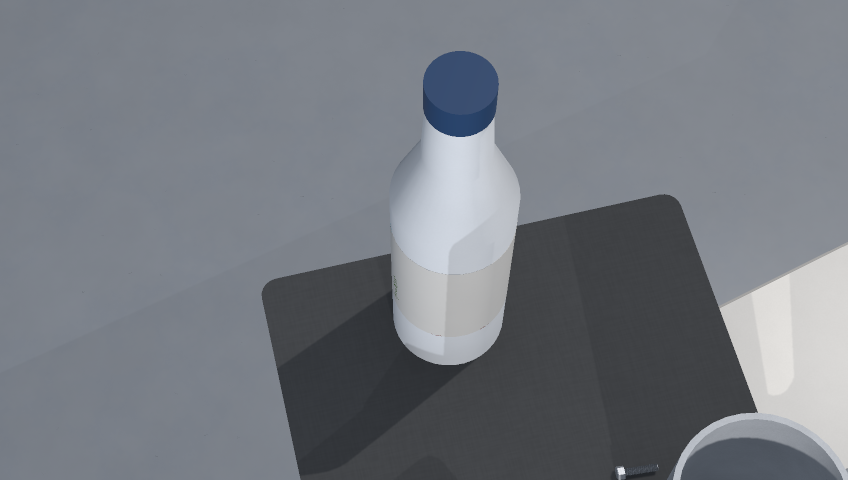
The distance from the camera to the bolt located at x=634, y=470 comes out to 28 in.
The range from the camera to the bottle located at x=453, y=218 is 24 in.
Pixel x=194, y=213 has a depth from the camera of 57 in.
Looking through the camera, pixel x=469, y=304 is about 26 in away.
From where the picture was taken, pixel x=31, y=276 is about 56 in away.
